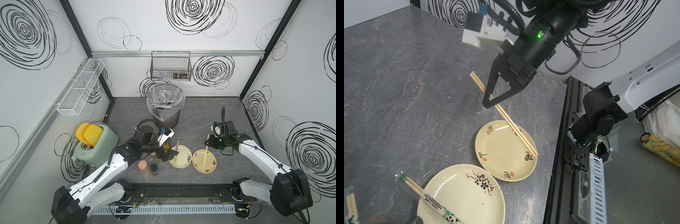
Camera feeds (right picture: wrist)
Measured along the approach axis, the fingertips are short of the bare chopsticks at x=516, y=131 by 24.7 centimetres.
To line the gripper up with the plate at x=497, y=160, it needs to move 0.7 centimetres to the right.
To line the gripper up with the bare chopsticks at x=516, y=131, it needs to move 4.9 centimetres to the right.
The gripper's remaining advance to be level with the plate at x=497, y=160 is 22.9 centimetres.
